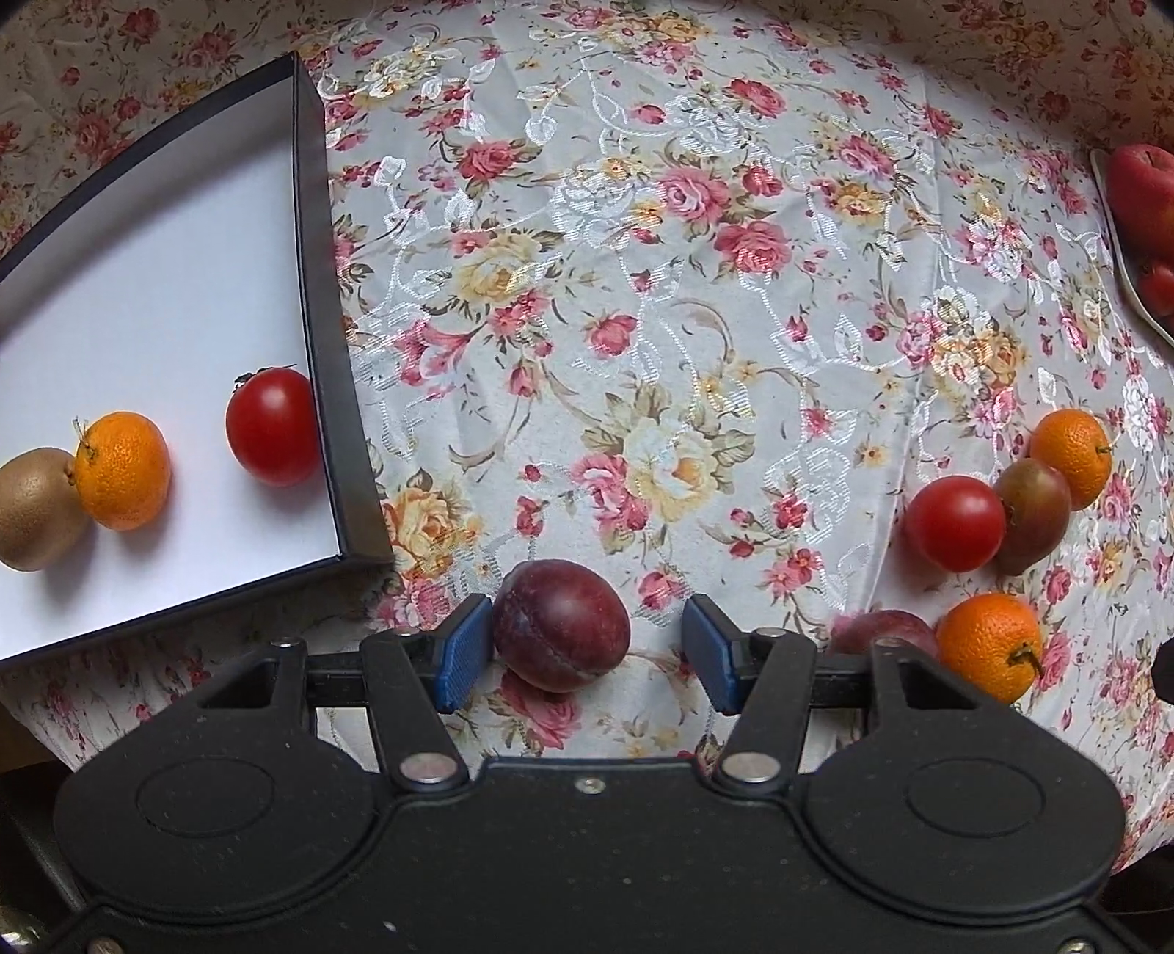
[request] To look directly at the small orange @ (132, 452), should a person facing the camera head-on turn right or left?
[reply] right
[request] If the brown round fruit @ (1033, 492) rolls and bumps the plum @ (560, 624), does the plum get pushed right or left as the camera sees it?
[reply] left
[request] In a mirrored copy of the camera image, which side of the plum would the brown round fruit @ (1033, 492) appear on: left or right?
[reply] left
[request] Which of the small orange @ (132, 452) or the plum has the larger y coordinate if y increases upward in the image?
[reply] the small orange
